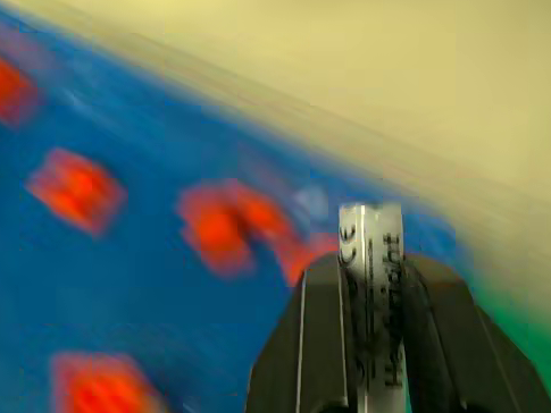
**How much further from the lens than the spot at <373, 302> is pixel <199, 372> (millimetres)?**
105 mm.

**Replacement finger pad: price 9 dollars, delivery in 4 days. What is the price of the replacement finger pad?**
9 dollars

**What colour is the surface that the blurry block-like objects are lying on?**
Blue

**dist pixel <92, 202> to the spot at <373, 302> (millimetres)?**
192 mm.

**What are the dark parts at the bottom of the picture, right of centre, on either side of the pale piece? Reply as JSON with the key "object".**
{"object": "gripper fingers"}

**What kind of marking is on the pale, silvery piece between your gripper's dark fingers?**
Black printed lettering

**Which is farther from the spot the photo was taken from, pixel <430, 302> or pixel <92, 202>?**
Pixel <92, 202>.

